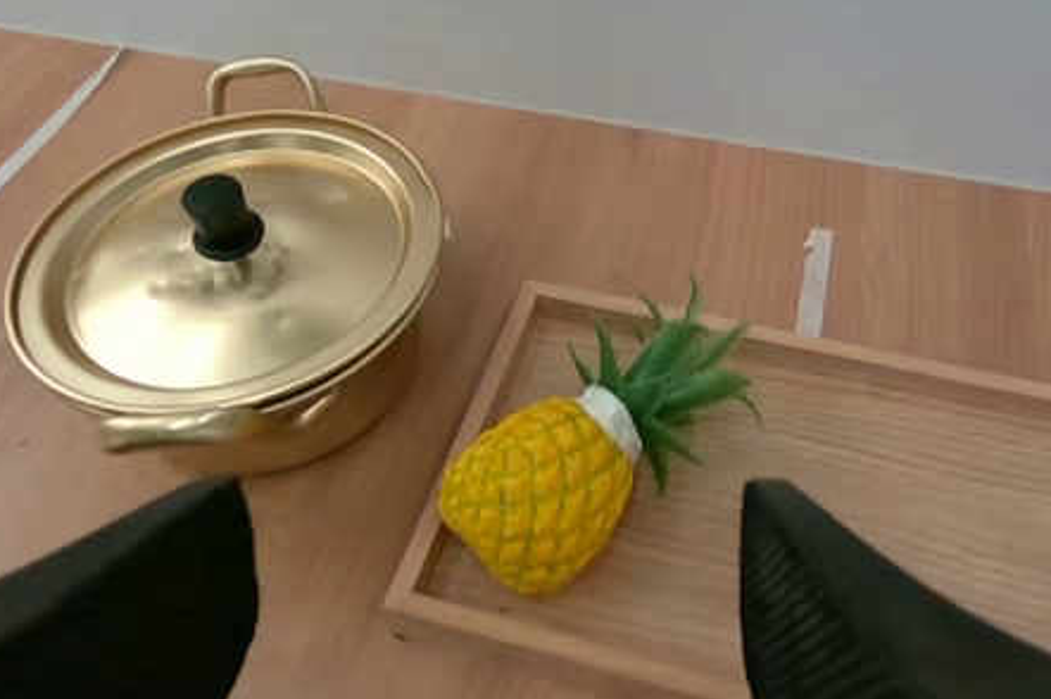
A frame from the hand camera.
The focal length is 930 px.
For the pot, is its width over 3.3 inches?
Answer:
Yes.
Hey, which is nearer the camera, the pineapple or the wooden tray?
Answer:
The pineapple.
